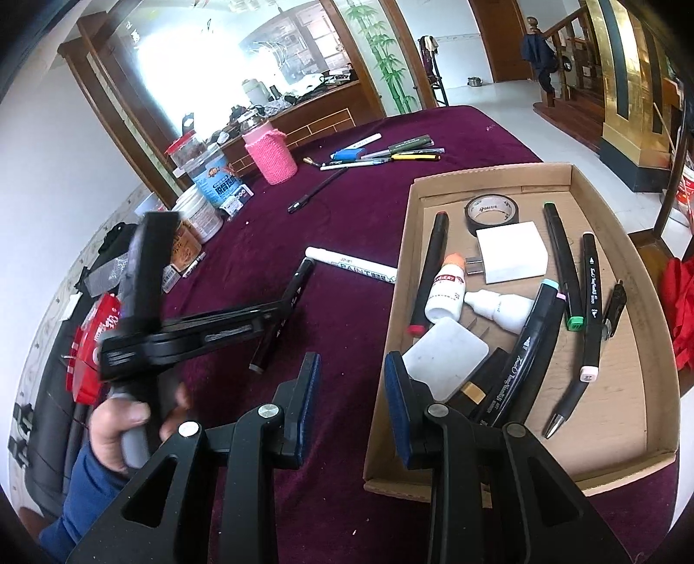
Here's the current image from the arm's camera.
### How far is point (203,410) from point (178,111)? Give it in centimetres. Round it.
About 177cm

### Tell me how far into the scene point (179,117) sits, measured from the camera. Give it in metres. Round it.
About 1.13m

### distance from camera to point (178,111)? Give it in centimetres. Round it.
About 111cm

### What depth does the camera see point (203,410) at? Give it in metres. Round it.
About 0.25m

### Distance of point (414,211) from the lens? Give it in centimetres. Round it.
About 28cm

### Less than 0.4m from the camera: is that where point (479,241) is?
Yep

